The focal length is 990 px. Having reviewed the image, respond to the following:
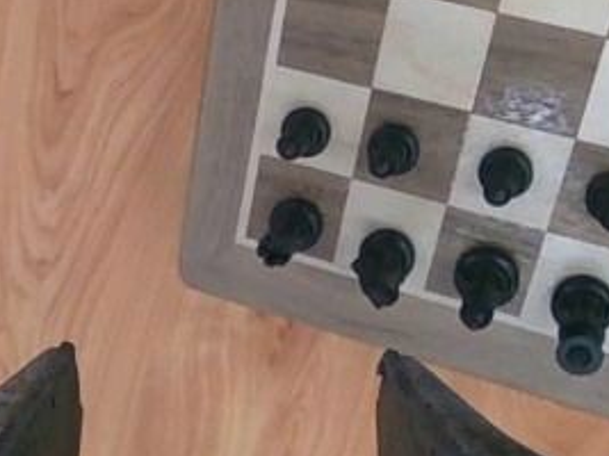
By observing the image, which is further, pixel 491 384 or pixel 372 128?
pixel 491 384

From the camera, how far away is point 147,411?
15.65 inches

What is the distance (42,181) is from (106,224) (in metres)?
0.03

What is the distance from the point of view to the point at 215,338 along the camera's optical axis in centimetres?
37.7

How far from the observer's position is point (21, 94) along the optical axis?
36.5 cm

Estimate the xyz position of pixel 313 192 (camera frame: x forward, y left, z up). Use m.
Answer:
(0.319, -0.002, 0.011)

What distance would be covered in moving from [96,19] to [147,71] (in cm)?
2.6

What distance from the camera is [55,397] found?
0.403ft

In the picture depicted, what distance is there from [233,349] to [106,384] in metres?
0.06

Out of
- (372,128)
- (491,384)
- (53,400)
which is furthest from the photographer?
(491,384)

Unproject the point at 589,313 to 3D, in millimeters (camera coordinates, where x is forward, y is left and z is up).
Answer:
(294, -83, -25)

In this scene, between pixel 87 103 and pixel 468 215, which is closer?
pixel 468 215

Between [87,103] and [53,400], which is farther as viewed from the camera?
[87,103]

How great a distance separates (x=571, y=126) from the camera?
290 millimetres

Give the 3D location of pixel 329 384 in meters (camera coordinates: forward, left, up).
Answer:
(0.369, -0.009, -0.058)

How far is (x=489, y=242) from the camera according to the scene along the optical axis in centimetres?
30.9

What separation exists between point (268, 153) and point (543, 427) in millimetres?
138

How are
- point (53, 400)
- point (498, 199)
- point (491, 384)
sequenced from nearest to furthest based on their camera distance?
point (53, 400)
point (498, 199)
point (491, 384)

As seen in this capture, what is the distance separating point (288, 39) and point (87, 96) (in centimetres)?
9.2

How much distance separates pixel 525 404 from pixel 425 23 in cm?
14.1

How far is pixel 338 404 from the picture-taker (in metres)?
0.37

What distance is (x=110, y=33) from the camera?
34.8 centimetres

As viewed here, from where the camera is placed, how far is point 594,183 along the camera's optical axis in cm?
29.1
